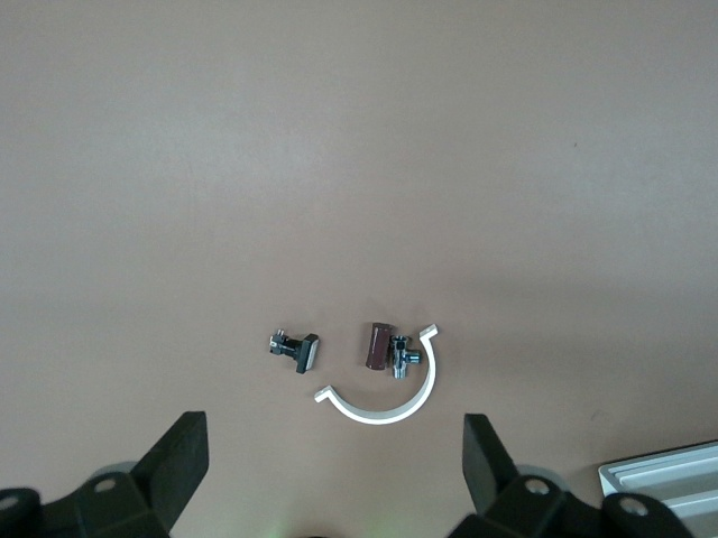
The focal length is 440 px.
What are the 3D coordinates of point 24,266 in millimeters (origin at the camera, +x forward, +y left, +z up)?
(622, 489, 11)

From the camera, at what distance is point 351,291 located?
0.612 meters

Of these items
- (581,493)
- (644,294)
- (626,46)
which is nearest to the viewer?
(626,46)

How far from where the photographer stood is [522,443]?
63.7 centimetres

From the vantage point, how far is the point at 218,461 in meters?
0.658

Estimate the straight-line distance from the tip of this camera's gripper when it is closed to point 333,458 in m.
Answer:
0.534

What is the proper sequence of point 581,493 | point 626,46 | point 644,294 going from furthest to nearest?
point 581,493, point 644,294, point 626,46

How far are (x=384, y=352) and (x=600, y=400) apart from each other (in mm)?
324

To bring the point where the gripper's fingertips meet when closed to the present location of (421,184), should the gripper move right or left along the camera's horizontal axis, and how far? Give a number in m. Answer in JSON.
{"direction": "right", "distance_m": 0.089}

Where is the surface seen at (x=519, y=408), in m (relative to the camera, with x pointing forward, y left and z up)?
(0.629, -0.229, -0.196)

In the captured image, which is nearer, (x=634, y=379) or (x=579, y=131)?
(x=579, y=131)

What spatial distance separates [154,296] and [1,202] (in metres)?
0.249

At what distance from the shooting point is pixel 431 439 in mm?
641

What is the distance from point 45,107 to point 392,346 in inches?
22.77

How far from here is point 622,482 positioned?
1.992 feet

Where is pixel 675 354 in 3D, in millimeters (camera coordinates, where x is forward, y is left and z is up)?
(609, -443, -115)

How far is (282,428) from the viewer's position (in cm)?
64.7

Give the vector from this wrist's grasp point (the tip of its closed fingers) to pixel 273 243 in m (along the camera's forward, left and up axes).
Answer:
(0.441, 0.114, 0.104)

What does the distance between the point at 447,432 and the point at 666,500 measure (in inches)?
11.25

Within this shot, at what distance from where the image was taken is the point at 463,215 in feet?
1.936

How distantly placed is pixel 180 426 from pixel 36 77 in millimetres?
664

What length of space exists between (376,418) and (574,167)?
43.9 centimetres

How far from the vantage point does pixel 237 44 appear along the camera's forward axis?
0.566 m

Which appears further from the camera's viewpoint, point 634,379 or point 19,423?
point 19,423

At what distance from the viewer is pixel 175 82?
57.6 centimetres

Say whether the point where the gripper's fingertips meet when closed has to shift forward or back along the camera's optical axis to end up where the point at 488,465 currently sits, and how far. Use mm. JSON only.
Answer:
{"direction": "back", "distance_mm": 44}

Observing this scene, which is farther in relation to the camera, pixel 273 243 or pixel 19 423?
pixel 19 423
